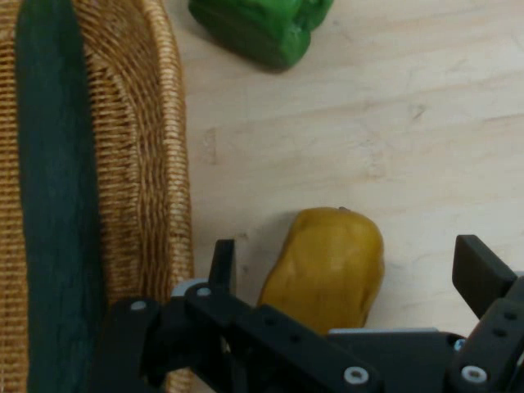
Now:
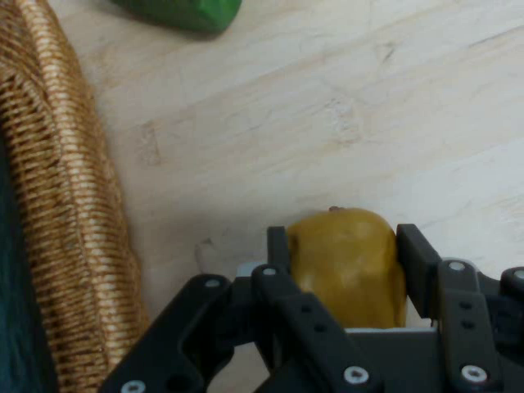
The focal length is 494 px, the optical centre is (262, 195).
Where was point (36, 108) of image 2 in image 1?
[120, 98]
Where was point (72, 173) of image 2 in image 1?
[170, 154]
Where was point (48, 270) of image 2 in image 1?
[104, 234]
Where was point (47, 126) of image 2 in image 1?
[127, 115]
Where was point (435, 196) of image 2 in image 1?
[437, 233]
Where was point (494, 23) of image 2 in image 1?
[506, 106]
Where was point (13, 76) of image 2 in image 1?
[105, 68]
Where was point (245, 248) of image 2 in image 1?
[273, 247]
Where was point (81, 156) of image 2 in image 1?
[179, 143]
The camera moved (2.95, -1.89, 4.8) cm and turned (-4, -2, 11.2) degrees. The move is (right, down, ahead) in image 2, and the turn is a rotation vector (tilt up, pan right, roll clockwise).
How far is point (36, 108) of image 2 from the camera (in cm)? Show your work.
Same point in image 1: (120, 98)
Lens distortion: small
Without the rotation = (120, 98) rotated by (4, 2, -11.2) degrees = (117, 91)
Disparity in x = 117 − 36 = 81 px
Pixels from centre = 117 − 262 = -145 px
Depth = (focal length × move right − pixels from centre × move ahead) / disparity = (494 × 2.95 − (-145) × 4.8) / 81 = (1457.3 − (-696)) / 81 = 2153.3 / 81 = 26.6 cm
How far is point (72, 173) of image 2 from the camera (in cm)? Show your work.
Same point in image 1: (170, 154)
Lens distortion: small
Without the rotation = (170, 154) rotated by (4, 2, -11.2) degrees = (177, 137)
Disparity in x = 177 − 72 = 105 px
Pixels from centre = 177 − 262 = -85 px
Depth = (focal length × move right − pixels from centre × move ahead) / disparity = (494 × 2.95 − (-85) × 4.8) / 105 = (1457.3 − (-408)) / 105 = 1865.3 / 105 = 17.8 cm
